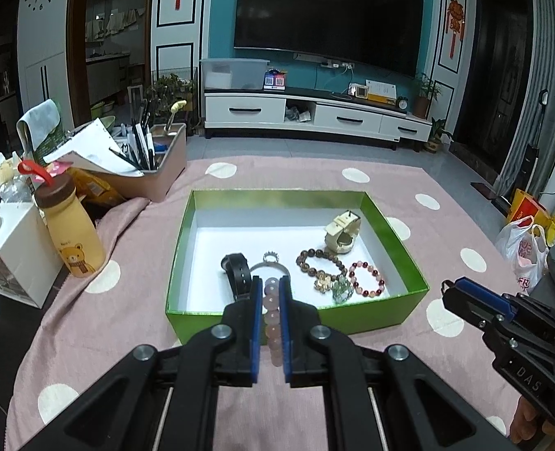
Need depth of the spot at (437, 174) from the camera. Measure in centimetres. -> It's roughly 184.1 cm from the lens.
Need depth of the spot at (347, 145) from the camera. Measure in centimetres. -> It's roughly 201.2 cm from the lens.
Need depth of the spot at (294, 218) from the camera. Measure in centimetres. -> It's roughly 40.6 cm from the lens.
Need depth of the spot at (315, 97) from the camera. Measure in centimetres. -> It's roughly 172.2 cm from the lens.
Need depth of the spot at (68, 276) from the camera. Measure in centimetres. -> It's roughly 27.6 cm from the lens.
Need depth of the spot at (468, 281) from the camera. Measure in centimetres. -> It's roughly 15.4 cm from the lens.
